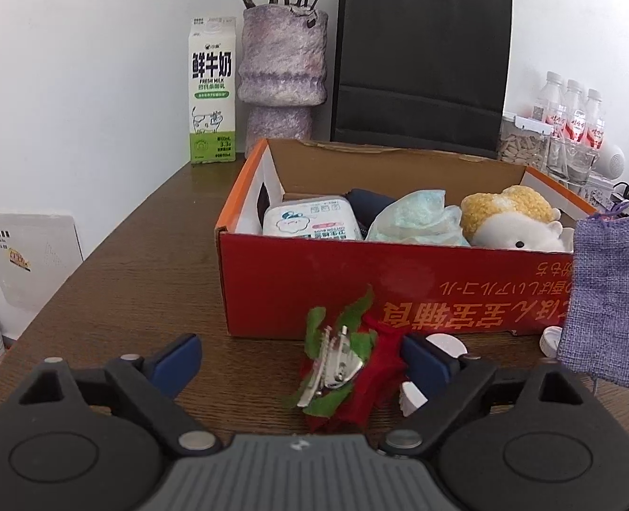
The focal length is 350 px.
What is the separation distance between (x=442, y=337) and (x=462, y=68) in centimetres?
41.4

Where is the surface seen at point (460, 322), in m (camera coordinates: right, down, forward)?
(0.089, 0.041, 0.199)

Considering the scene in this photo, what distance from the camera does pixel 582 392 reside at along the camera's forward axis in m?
0.066

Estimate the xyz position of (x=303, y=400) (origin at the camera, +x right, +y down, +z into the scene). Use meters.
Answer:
(-0.005, 0.062, 0.142)

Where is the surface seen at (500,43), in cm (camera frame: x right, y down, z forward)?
(27.4, -30.5, 39.2)

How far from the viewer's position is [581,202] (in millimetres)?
280

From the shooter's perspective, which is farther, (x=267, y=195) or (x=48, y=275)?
(x=48, y=275)

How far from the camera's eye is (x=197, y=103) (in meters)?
0.468

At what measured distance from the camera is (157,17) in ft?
1.563

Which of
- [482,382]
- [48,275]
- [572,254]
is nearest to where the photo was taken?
[482,382]

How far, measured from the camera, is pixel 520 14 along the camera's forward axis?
1.483 feet

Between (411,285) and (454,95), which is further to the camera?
(454,95)

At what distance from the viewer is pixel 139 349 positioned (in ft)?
0.613

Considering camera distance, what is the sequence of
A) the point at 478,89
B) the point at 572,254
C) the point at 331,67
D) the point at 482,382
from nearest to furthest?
the point at 482,382
the point at 572,254
the point at 478,89
the point at 331,67

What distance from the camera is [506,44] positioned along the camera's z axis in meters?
0.390

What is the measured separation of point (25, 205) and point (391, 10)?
0.897 metres

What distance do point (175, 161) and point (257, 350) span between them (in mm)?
533

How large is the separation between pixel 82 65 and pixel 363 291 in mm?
700

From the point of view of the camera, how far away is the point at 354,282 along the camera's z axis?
178mm

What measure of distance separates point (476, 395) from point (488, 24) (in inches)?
20.66

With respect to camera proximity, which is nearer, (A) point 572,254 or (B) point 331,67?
(A) point 572,254

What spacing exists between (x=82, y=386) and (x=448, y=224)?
7.07 inches

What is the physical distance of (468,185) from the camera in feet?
1.271
